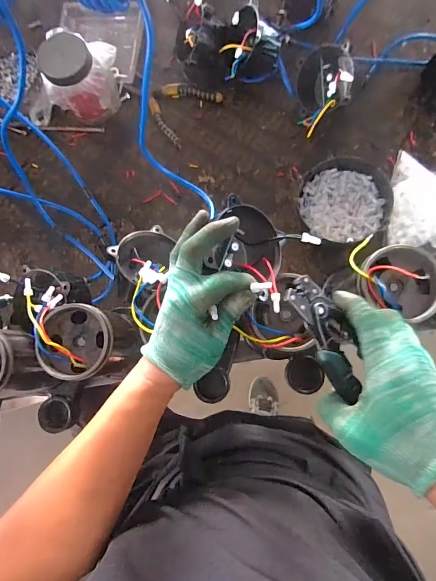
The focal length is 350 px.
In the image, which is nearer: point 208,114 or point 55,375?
point 55,375

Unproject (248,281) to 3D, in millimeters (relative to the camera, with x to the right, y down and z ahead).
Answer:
(29, -8, 331)

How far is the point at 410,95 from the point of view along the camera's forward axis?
0.598 m

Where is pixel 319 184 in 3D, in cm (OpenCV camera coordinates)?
(16.9, -17.7, 57.7)

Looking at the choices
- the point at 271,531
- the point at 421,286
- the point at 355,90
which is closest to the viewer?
the point at 271,531

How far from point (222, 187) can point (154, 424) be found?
42.1cm

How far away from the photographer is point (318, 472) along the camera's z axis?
384mm

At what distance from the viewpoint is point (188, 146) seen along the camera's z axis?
0.633m

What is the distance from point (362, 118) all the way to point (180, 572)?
677mm

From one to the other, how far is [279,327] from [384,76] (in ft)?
1.653

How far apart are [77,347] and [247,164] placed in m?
0.421

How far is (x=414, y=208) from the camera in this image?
0.539 metres

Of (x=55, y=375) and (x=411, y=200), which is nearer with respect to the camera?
(x=55, y=375)

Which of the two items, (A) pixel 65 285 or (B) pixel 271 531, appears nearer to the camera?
(B) pixel 271 531

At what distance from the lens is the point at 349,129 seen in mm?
606

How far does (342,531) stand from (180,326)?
9.19 inches

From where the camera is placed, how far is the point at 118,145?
646 mm

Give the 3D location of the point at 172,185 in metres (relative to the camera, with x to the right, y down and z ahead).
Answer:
(-0.082, -0.189, 0.620)

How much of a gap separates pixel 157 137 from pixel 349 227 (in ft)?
1.234

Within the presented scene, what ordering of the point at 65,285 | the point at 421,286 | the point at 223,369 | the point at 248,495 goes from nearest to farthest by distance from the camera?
the point at 248,495 → the point at 421,286 → the point at 65,285 → the point at 223,369

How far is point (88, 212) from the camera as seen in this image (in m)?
0.611

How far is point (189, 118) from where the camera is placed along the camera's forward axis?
0.639 metres

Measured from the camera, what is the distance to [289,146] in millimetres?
618
